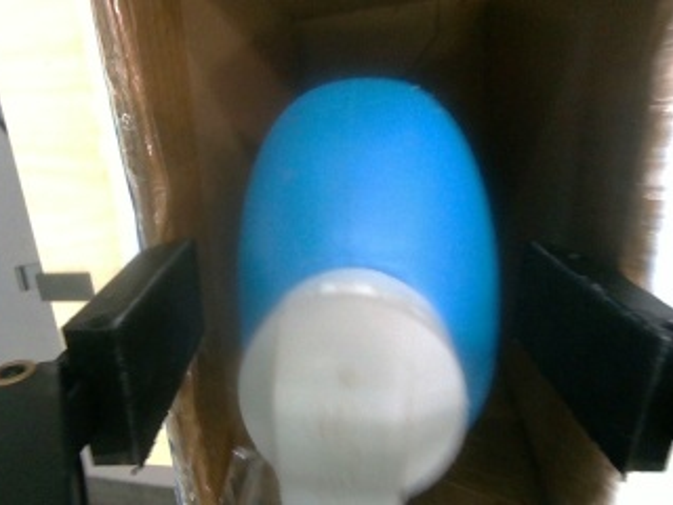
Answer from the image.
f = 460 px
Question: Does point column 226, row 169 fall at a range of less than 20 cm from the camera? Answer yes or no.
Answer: Yes

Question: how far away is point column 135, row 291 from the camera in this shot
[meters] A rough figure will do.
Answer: The camera is 0.07 m from point column 135, row 291.

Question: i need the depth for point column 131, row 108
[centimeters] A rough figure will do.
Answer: I'd estimate 9 cm.

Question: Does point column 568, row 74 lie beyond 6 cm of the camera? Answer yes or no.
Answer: Yes

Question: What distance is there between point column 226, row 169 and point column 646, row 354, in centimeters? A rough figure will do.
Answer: I'd say 11 cm.

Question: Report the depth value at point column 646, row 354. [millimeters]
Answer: I'd estimate 64 mm.

